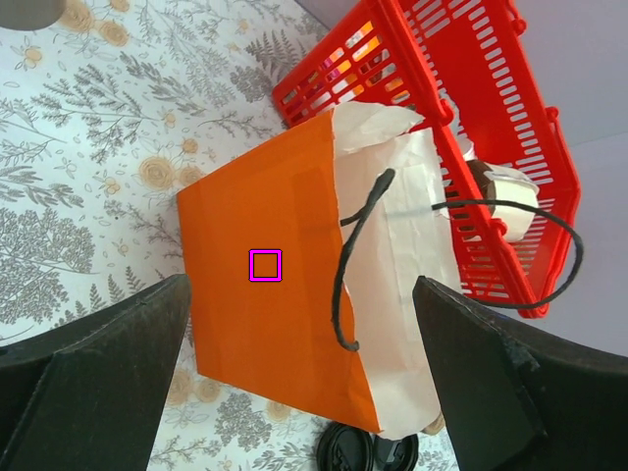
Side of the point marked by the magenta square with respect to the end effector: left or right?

left

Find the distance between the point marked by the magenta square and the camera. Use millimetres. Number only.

315

